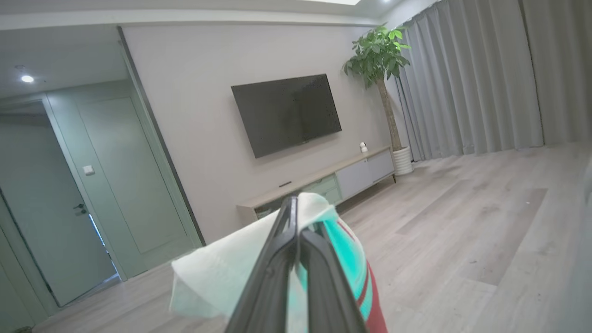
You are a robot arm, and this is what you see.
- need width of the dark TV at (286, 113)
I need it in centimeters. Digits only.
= 73.2
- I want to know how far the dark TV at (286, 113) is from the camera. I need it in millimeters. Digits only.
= 2515
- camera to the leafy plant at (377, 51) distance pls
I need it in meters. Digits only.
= 2.860
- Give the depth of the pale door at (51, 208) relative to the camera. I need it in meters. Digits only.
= 2.354
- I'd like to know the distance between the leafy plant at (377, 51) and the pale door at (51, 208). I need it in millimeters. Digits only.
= 4195
